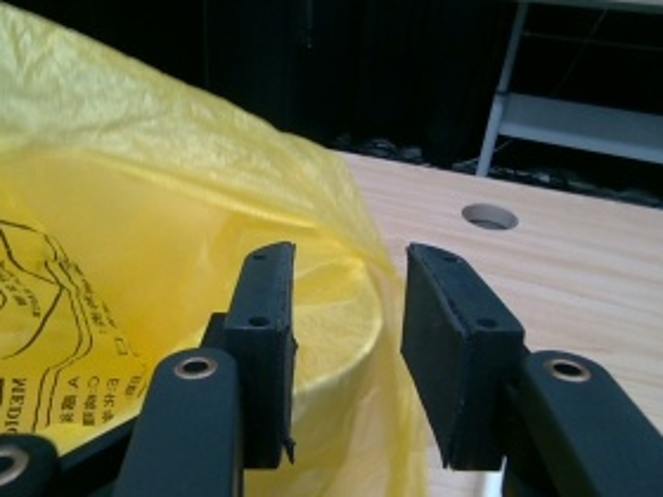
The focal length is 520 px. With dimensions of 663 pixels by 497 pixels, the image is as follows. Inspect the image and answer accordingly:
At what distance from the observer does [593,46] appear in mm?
1729

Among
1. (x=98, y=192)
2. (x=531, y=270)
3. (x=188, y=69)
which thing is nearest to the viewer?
(x=98, y=192)

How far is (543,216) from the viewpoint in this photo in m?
0.480

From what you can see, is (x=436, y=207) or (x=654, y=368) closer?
(x=654, y=368)

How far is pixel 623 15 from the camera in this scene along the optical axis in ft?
5.433

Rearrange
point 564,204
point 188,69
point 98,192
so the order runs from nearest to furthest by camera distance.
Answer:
1. point 98,192
2. point 564,204
3. point 188,69

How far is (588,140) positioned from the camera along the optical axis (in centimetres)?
173.8

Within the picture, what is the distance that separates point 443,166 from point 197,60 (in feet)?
3.440

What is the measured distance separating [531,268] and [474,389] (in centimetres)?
35.8

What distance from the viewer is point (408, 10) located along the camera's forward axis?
1.962m

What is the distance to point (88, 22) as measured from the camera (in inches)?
53.01

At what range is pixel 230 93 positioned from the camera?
153.7 cm

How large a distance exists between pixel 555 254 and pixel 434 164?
170.6 cm

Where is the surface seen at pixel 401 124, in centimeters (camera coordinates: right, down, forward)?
(28.9, -52.0, 217.4)

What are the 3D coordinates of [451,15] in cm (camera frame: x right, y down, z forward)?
(42.1, -82.7, 184.5)

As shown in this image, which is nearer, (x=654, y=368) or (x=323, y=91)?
(x=654, y=368)

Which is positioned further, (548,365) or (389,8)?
(389,8)

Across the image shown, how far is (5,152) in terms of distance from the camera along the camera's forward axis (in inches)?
6.63

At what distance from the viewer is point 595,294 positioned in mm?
384

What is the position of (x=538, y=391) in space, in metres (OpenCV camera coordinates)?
(0.026, 0.018, 0.066)

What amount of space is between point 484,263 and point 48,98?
327mm

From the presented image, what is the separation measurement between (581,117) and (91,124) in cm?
184.4
